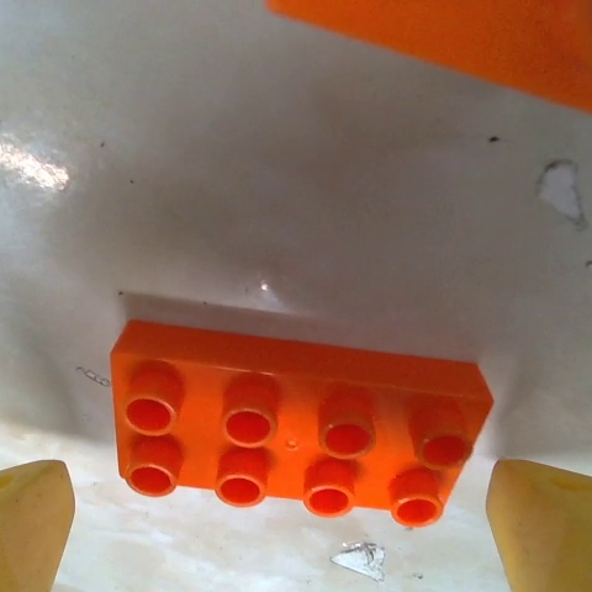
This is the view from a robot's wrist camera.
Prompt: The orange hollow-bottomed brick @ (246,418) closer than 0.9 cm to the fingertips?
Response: no

